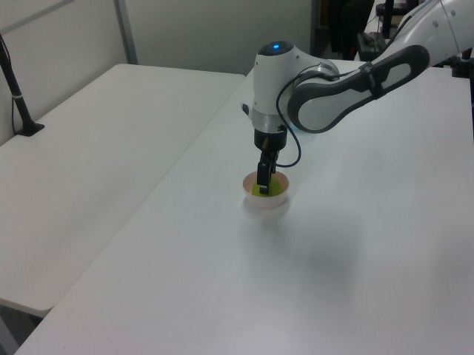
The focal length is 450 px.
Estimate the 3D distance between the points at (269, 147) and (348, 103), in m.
0.231
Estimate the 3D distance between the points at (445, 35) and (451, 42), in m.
0.017
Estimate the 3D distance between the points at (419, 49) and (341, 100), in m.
0.152
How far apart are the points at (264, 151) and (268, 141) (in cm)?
3.0
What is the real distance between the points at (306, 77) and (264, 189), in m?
0.298
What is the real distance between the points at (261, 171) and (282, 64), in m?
0.247
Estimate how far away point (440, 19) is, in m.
0.765
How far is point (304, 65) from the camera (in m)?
0.887
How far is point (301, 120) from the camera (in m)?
0.837
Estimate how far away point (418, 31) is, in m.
0.774
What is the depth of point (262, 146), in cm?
99.8
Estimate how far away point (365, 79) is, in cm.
79.0
